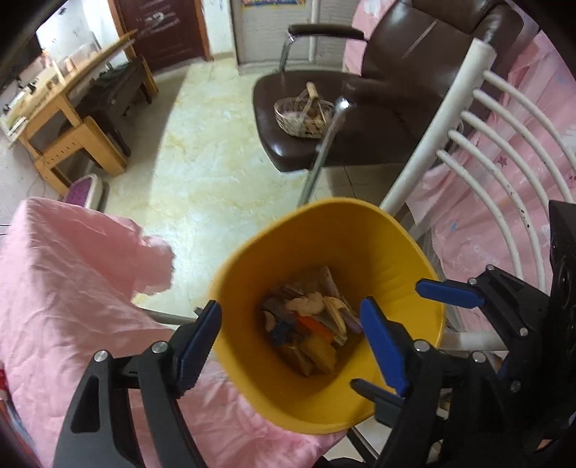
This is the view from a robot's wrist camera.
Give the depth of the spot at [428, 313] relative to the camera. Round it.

8 in, roughly.

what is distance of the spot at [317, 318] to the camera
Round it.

Close to 14 in.

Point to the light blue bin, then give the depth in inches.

This image doesn't seem to have a light blue bin in it.

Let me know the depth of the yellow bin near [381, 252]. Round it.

Roughly 10 in.

